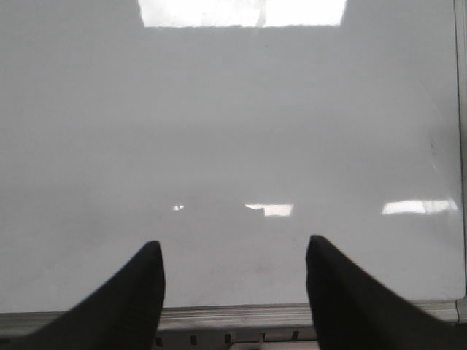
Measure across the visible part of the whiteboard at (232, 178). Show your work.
Actual size ≈ 24.3 cm
Endpoints: (232, 27), (232, 304)
Size in pixels = 304 - 27 = 277 px
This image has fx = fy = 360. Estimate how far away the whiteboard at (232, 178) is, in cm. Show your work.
Depth = focal length * actual size / size in pixels = 360 * 24.3 / 277 = 31.6 cm
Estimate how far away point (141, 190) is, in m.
0.309
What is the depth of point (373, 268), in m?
0.319
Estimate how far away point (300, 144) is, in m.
0.319
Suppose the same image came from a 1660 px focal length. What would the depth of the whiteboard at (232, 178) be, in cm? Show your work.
Depth = focal length * actual size / size in pixels = 1660 * 24.3 / 277 = 145.6 cm
